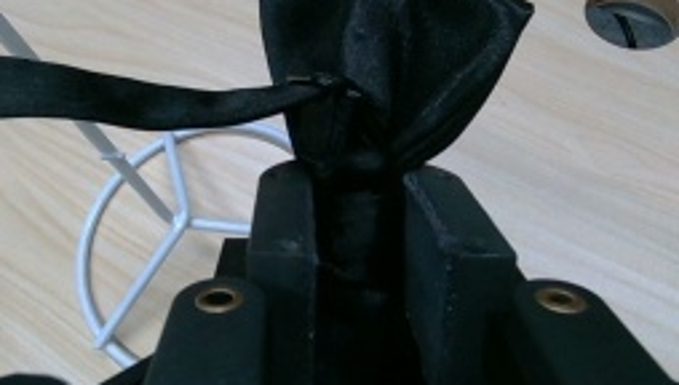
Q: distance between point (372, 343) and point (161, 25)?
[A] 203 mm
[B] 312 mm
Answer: [B]
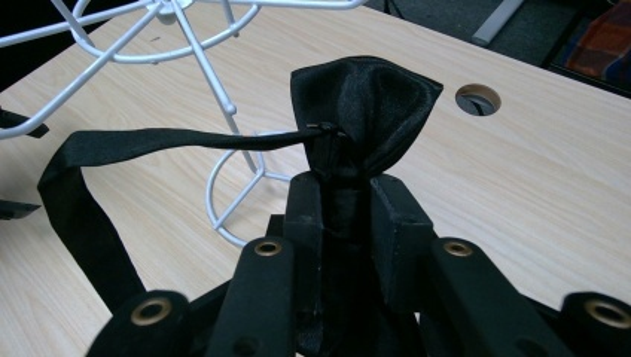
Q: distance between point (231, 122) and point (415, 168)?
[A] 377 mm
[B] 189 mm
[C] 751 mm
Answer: [B]
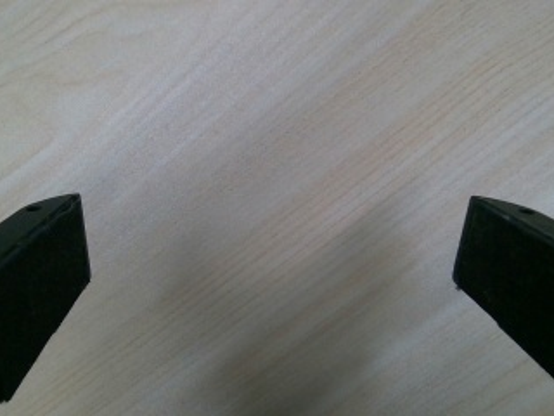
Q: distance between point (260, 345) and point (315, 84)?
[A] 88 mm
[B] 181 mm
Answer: [A]
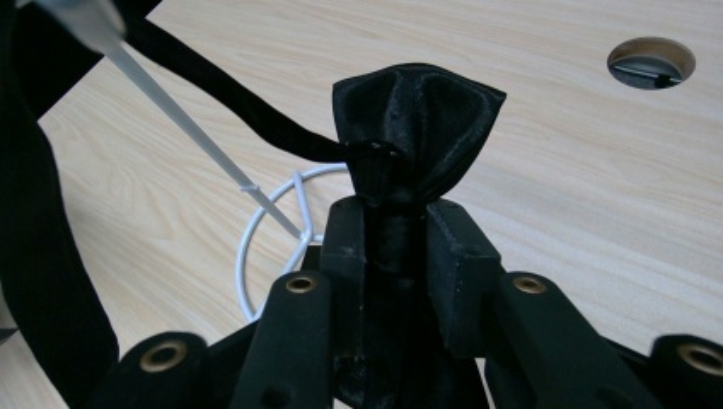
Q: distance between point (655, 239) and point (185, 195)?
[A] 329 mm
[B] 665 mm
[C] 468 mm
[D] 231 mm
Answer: [A]
